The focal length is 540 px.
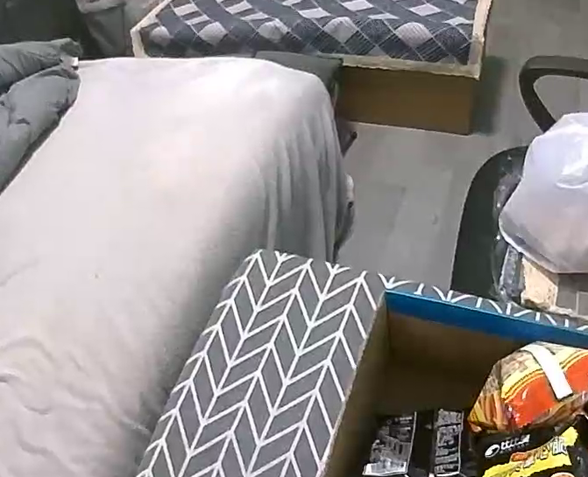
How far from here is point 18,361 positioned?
2.744 feet

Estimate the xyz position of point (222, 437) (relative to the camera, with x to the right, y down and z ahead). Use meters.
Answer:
(-0.063, 0.160, 0.420)

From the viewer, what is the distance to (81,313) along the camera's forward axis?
2.851 ft

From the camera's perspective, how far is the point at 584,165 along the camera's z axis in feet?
2.014

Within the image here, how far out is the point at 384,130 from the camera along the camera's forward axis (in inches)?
66.59

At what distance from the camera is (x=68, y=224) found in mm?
1013

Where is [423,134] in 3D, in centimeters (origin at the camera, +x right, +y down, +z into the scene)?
(39.3, -34.0, 165.6)

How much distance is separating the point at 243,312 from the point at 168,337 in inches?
15.61

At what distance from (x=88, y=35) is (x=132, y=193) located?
112.1cm

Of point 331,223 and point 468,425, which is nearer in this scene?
point 468,425

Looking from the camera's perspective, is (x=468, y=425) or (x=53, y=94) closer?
(x=468, y=425)

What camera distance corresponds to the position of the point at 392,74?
152.8 cm

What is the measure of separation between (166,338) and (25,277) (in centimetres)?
34.9

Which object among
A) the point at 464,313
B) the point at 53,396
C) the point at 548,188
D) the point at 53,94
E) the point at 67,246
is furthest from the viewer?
the point at 53,94

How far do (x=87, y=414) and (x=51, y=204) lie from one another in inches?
19.85

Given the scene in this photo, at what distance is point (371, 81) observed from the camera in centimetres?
156.9

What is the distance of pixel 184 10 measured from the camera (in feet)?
5.782

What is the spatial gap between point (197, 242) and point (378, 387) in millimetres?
600

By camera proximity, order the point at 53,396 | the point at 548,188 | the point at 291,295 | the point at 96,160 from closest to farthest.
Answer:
the point at 291,295 < the point at 548,188 < the point at 53,396 < the point at 96,160

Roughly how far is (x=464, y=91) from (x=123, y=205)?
3.337 ft

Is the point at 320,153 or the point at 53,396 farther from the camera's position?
the point at 320,153

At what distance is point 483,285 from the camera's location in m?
0.693

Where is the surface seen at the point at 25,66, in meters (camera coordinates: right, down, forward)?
(-0.704, -0.479, 1.238)
